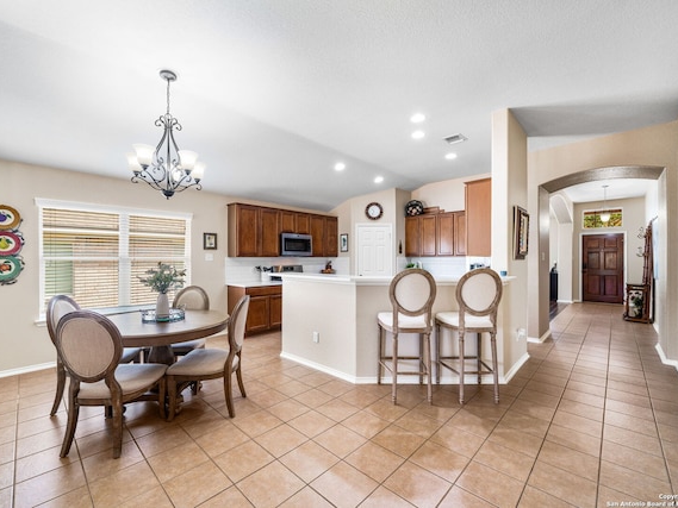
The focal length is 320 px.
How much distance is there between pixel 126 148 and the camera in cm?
346

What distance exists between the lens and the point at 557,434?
7.45ft

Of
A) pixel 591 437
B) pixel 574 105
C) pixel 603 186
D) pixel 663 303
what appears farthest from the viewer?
pixel 603 186

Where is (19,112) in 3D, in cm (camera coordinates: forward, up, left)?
(267, 125, 282)

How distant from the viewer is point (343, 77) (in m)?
2.58

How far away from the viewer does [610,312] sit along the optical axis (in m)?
7.23

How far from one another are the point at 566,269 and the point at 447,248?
5.26m

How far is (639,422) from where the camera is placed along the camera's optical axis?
244cm

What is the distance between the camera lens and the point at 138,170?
2.56 metres

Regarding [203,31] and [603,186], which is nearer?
[203,31]

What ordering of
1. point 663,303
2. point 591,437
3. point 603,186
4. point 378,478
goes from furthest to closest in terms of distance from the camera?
1. point 603,186
2. point 663,303
3. point 591,437
4. point 378,478

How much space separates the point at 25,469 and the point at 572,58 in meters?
4.57

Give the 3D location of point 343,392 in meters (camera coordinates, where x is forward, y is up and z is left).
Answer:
(2.95, -1.29, -0.03)

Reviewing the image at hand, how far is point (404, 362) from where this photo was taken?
125 inches

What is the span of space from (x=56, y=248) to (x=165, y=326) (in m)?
2.45

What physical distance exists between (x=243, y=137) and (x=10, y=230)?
2.73 m

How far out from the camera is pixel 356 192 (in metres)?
6.19

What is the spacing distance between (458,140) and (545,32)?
6.30ft

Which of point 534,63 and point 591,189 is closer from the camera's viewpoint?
point 534,63

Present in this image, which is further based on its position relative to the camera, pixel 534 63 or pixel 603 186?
pixel 603 186

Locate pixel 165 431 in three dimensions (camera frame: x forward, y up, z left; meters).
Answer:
(2.27, -1.31, 1.28)

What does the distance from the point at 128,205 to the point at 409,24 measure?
4.07 meters

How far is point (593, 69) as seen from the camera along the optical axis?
2545mm
